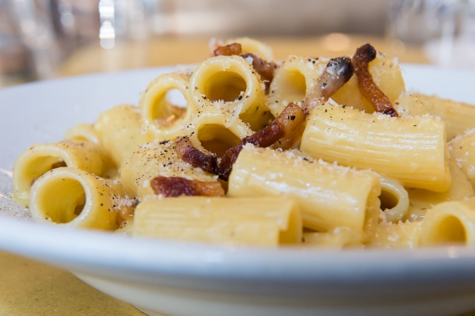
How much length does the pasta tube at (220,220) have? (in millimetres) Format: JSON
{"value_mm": 43}

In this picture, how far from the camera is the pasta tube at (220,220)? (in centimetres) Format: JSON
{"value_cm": 20.6}

